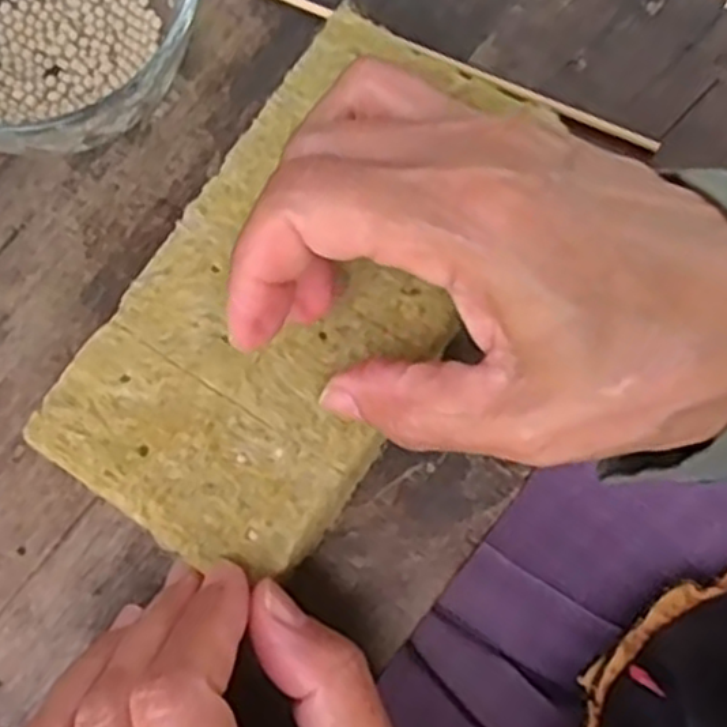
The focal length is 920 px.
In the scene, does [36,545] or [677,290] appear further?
[36,545]

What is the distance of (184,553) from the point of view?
22.2cm

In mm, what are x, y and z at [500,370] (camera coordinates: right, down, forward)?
(29, 2, 199)

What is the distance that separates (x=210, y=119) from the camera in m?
0.275

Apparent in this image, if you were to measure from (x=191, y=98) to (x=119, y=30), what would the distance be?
2.8 centimetres

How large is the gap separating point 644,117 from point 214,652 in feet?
0.630

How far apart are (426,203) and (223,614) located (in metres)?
0.098

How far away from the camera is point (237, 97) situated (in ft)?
0.908

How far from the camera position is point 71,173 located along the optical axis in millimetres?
269

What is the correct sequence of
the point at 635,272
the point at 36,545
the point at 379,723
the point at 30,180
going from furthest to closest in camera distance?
the point at 30,180 > the point at 36,545 > the point at 379,723 > the point at 635,272

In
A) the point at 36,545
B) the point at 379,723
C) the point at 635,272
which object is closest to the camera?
the point at 635,272

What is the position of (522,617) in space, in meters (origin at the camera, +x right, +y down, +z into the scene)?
(0.069, 0.113, 0.418)

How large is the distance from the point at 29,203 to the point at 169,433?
0.297 ft

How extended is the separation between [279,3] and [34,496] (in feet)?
0.541

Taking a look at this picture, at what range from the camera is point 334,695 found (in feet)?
0.676

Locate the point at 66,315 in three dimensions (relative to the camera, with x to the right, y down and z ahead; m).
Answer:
(-0.085, -0.014, 0.259)

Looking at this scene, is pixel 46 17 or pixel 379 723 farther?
pixel 46 17

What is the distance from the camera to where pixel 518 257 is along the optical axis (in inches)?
7.12

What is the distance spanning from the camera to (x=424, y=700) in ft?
1.297

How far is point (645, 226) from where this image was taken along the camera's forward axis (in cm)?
18.7

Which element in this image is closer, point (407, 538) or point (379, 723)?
point (379, 723)

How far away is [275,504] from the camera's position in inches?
8.88

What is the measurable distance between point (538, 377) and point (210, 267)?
0.095 metres
